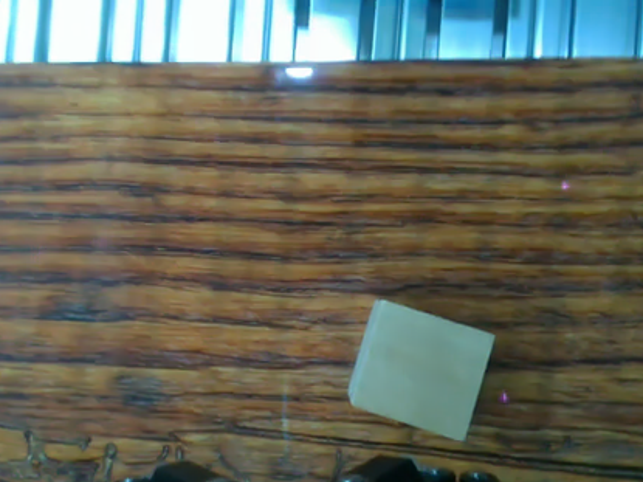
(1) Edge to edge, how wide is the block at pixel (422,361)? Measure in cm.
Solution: About 6.4 cm.
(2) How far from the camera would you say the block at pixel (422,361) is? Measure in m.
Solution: About 0.364 m.
